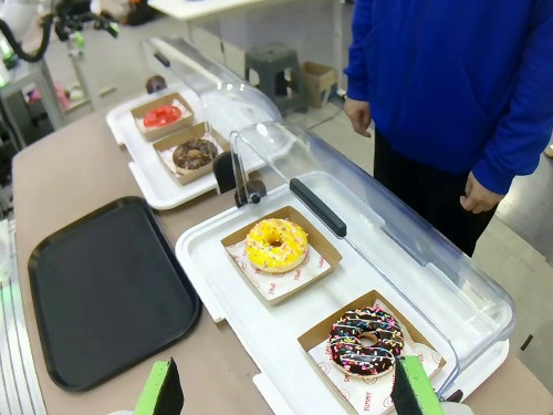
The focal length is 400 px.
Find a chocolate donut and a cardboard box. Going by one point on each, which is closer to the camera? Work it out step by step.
Chocolate donut: pixel (372, 323), depth: about 49.0 cm
Cardboard box: pixel (288, 213), depth: about 64.9 cm
Comparison: 49.0 < 64.9
Closer: chocolate donut
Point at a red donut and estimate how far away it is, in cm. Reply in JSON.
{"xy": [160, 116], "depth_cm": 85.3}
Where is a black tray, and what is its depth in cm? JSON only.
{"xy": [114, 296], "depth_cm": 58.0}
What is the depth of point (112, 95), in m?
3.084
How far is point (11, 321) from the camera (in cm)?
69.9
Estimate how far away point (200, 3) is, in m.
1.725
